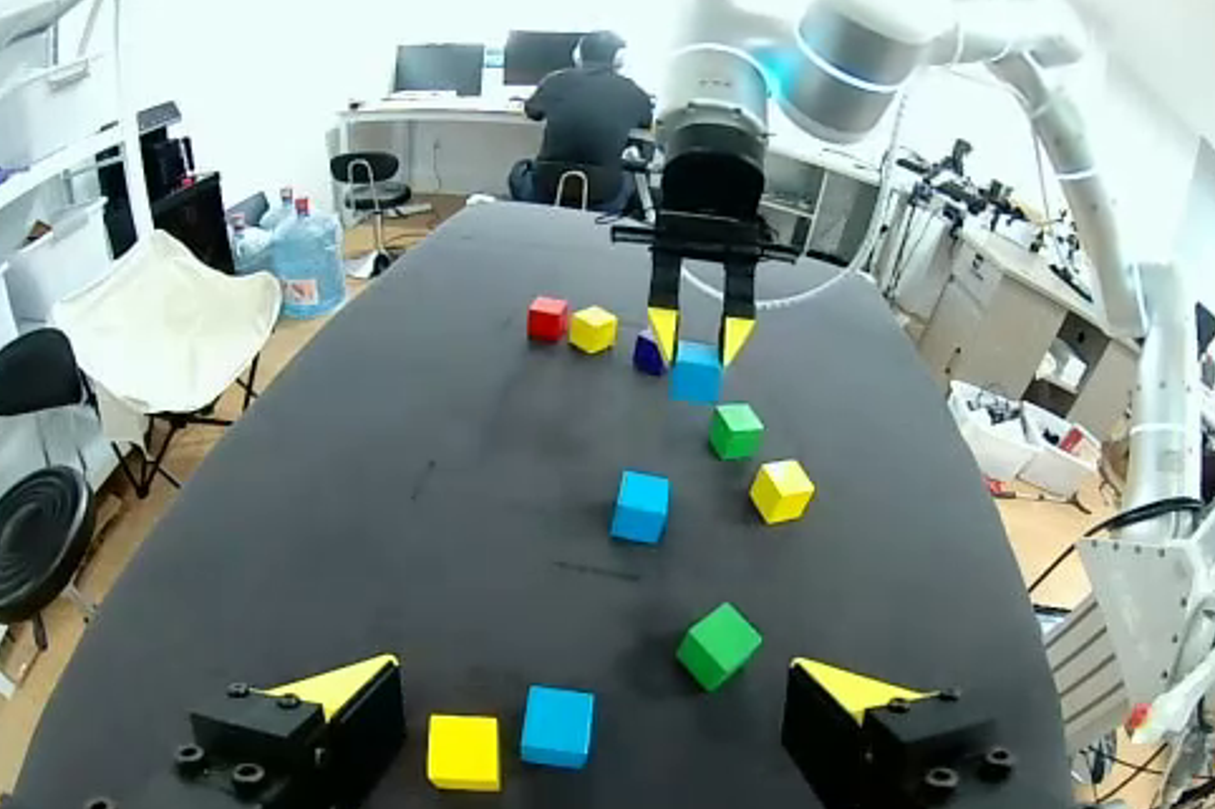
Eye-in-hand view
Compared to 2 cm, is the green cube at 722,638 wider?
yes
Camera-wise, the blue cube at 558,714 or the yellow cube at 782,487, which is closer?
the blue cube
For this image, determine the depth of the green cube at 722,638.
26.0 cm
